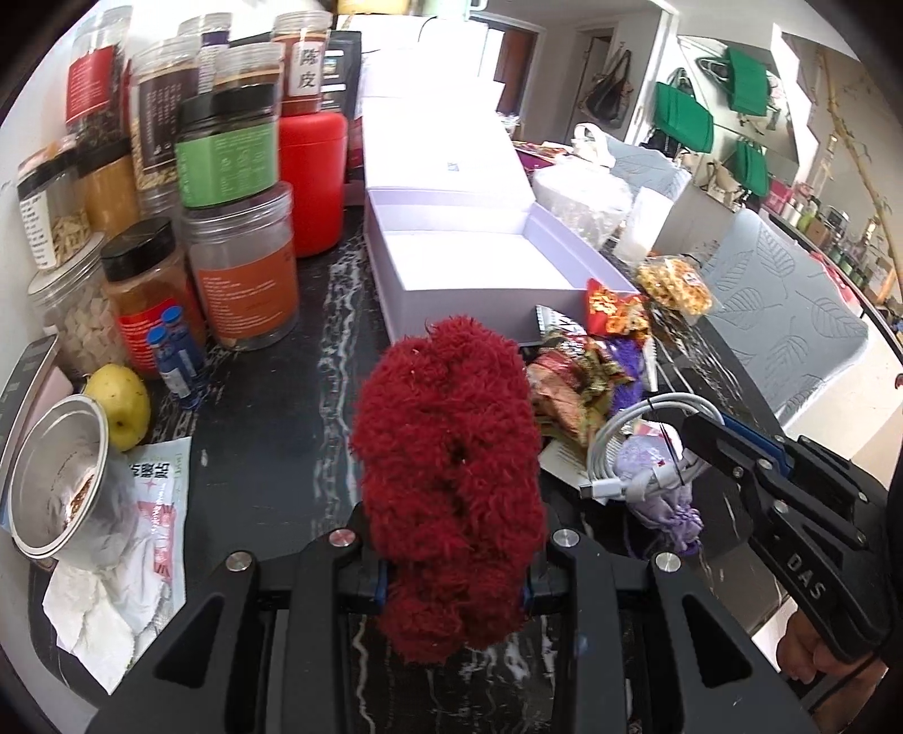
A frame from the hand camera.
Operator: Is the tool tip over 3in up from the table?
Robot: No
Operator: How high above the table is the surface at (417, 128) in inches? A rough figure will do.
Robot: 5in
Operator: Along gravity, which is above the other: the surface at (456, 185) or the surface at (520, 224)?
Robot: The surface at (456, 185)
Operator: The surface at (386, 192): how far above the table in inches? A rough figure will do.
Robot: 2in
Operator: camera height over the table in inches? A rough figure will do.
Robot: 7in
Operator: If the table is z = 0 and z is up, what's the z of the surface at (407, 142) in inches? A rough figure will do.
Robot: 4in
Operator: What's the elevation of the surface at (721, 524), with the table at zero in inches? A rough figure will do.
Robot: 0in
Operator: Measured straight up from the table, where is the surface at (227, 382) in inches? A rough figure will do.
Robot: 0in
